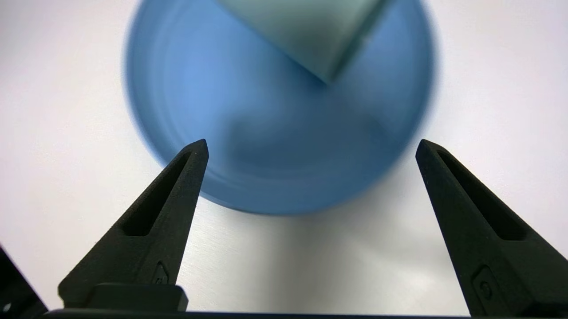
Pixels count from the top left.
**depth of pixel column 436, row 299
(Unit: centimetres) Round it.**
Approximately 19cm.

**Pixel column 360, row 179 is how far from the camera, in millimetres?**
Somewhere near 184mm.

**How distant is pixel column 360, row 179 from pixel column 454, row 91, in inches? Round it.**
Best guess: 4in.

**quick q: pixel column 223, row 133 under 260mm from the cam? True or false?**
true

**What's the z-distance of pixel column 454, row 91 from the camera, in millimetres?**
It's about 208mm away.

